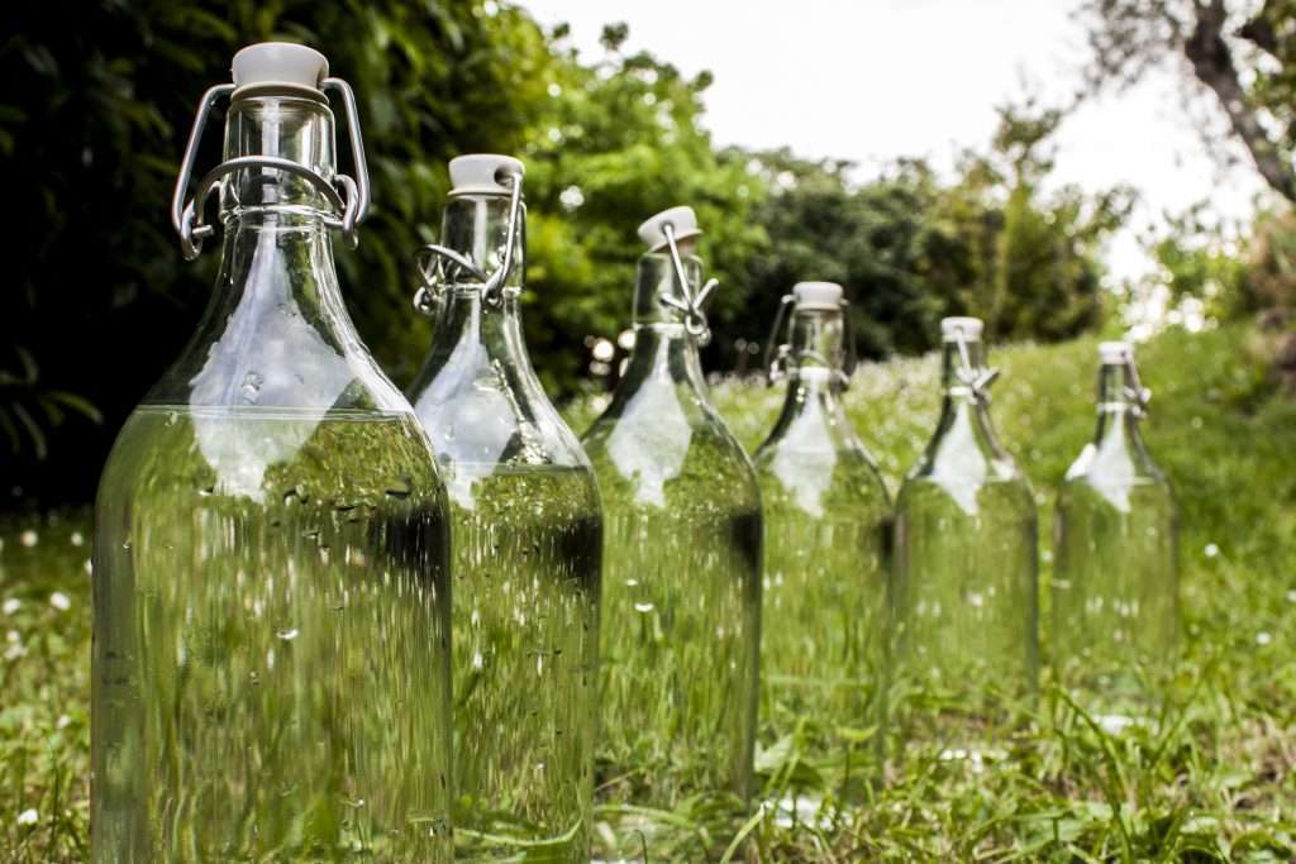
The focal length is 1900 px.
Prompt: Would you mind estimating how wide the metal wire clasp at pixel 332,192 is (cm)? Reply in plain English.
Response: The metal wire clasp at pixel 332,192 is approximately 5.2 cm in width.

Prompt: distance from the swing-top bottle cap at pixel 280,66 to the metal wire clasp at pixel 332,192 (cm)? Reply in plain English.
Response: As the crow flies, the swing-top bottle cap at pixel 280,66 to the metal wire clasp at pixel 332,192 is 3.4 cm.

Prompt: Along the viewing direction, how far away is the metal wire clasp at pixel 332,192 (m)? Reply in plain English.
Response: Along the camera's viewing axis, the metal wire clasp at pixel 332,192 is 0.490 m out.

